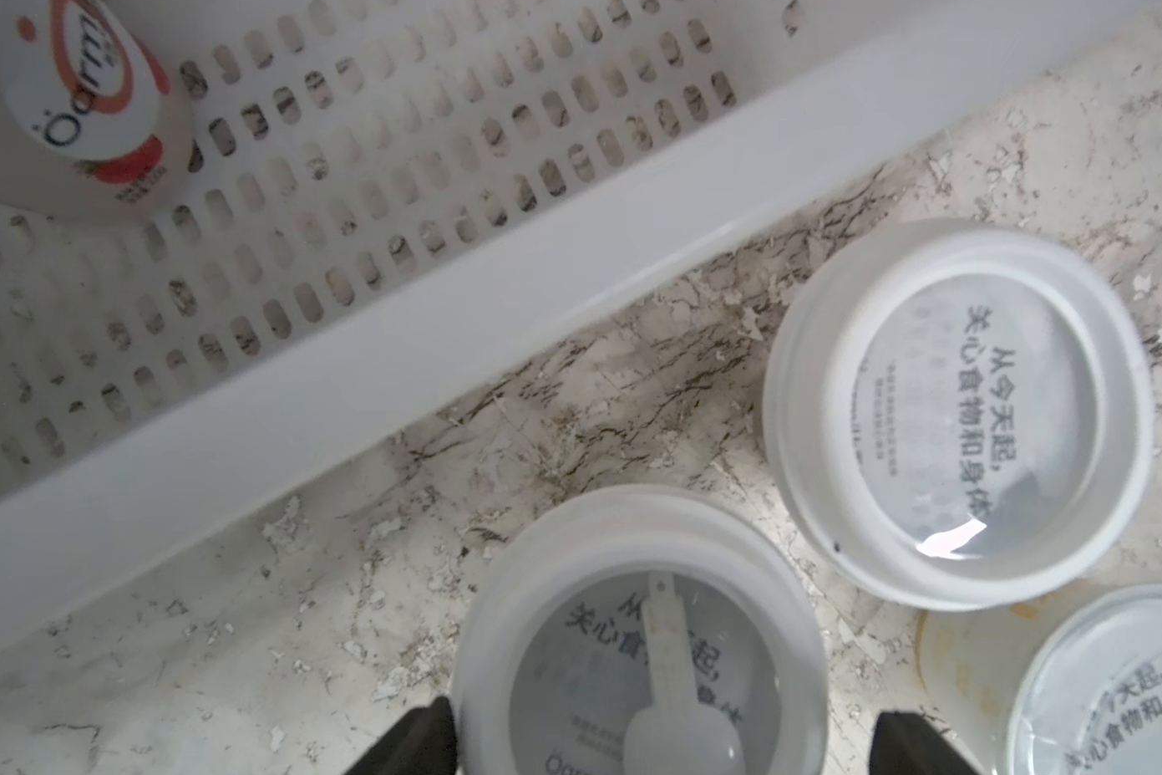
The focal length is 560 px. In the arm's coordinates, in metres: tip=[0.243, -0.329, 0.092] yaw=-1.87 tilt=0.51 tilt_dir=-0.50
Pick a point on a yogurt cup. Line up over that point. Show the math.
Yogurt cup: pixel (15, 104)
Where the gripper would land: (658, 724)
Gap right in the image ~ -0.122 m
Gap up in the image ~ 0.108 m
Image right, in the arm's axes = (cos(yaw), sin(yaw)) = (cos(-1.87), sin(-1.87)) = (-0.295, -0.956)
Image up, in the arm's axes = (-sin(yaw), cos(yaw)) = (0.956, -0.295)
Move = gap right * image right + gap up * image up = -0.122 * (-0.295, -0.956) + 0.108 * (0.956, -0.295) = (0.139, 0.085) m
Goal = tip + move = (0.243, -0.329) + (0.139, 0.085) = (0.382, -0.244) m
Length of the move = sqrt(0.139**2 + 0.085**2) = 0.163 m
Lined up to begin with (within 0.02 m)? 0.163 >= 0.02, so no
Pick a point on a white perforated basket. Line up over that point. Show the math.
White perforated basket: pixel (516, 104)
Where the gripper would land: (658, 724)
Gap right in the image ~ -0.035 m
Gap up in the image ~ 0.140 m
Image right, in the arm's axes = (cos(yaw), sin(yaw)) = (cos(-1.87), sin(-1.87)) = (-0.295, -0.956)
Image up, in the arm's axes = (-sin(yaw), cos(yaw)) = (0.956, -0.295)
Move = gap right * image right + gap up * image up = -0.035 * (-0.295, -0.956) + 0.140 * (0.956, -0.295) = (0.144, -0.008) m
Goal = tip + move = (0.243, -0.329) + (0.144, -0.008) = (0.387, -0.337) m
Length of the move = sqrt(0.144**2 + (-0.008)**2) = 0.144 m
Lined up to begin with (within 0.02 m)? 0.144 >= 0.02, so no
